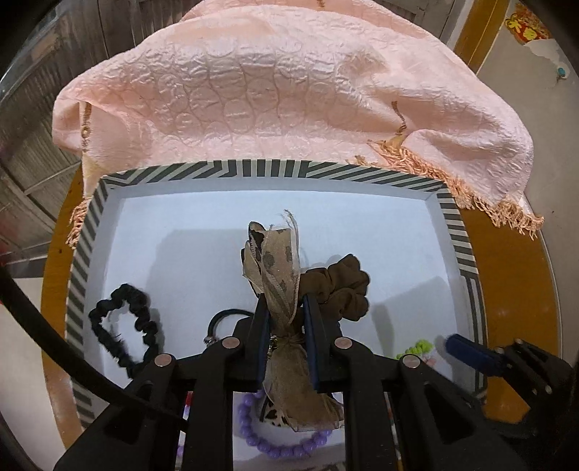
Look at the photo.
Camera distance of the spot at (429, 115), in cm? Looks like 20.0 cm.
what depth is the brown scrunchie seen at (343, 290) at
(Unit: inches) About 5.3 in from the camera.
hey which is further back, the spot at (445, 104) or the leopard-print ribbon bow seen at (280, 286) The farther one is the spot at (445, 104).
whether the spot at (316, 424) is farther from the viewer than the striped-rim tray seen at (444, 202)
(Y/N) N
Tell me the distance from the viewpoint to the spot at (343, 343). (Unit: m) Looks like 0.077 m.
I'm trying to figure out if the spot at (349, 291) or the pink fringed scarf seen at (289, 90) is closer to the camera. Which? Should be the spot at (349, 291).
